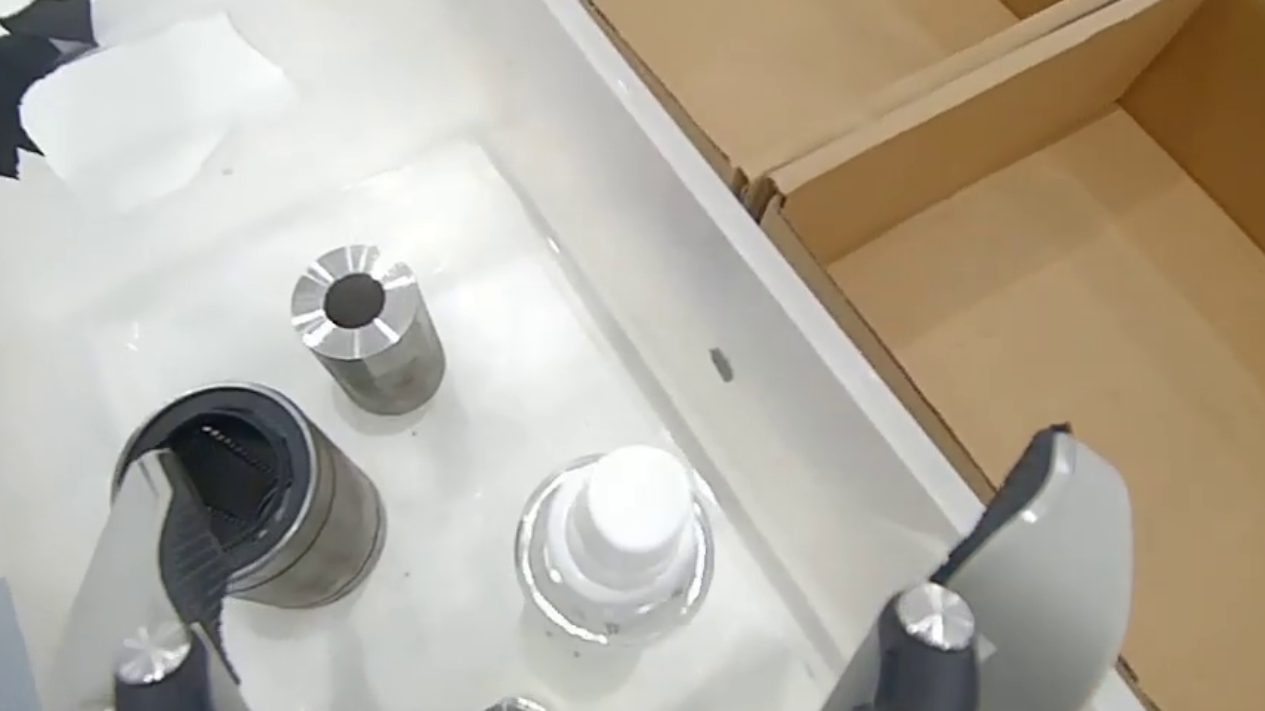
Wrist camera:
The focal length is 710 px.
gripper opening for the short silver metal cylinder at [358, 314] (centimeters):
3.5
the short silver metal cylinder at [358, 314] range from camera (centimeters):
20.6
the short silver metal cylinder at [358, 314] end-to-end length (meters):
0.057
